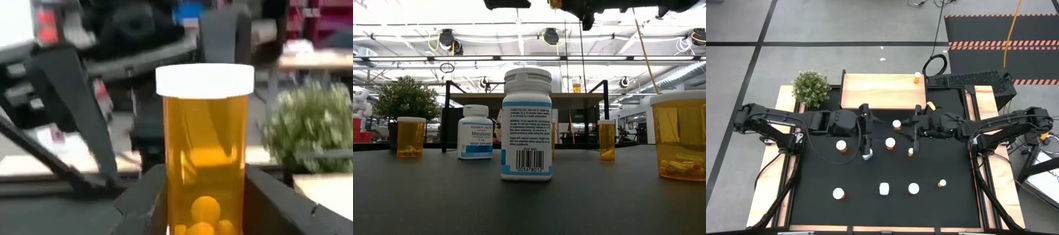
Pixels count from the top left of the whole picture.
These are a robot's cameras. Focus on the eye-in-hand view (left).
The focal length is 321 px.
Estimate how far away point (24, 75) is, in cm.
18.4
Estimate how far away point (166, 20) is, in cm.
18.5
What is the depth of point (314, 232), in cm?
6.1
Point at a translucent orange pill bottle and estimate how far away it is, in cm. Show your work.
Location: (205, 171)
Edges: (166, 173), (245, 173)
Size in pixels = 245 - 166 = 79 px
Physical size ≈ 2.2 cm
Distance from the camera = focal length × physical size / size in pixels = 321 × 2.2 / 79 = 8.9 cm
